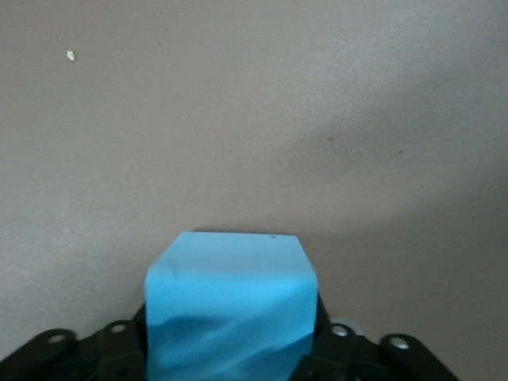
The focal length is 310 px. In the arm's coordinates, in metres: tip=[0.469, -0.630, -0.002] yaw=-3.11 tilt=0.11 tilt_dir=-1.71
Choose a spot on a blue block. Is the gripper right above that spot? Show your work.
Blue block: pixel (232, 297)
Where the gripper would land: (237, 310)
Error right in the image ≈ 0.002 m
Error up in the image ≈ 0.023 m
Image right, in the arm's axes = (cos(yaw), sin(yaw)) = (cos(-3.11), sin(-3.11)) = (-1.000, -0.032)
Image up, in the arm's axes = (-sin(yaw), cos(yaw)) = (0.032, -1.000)
Move = error right × image right + error up × image up = 0.002 × (-1.000, -0.032) + 0.023 × (0.032, -1.000) = (-0.001, -0.023) m
New position = tip + move = (0.469, -0.630) + (-0.001, -0.023) = (0.468, -0.653) m
Length of the move = √((-0.001)² + (-0.023)²) = 0.023 m
Lined up (within 0.02 m)? 0.023 ≥ 0.02, so no
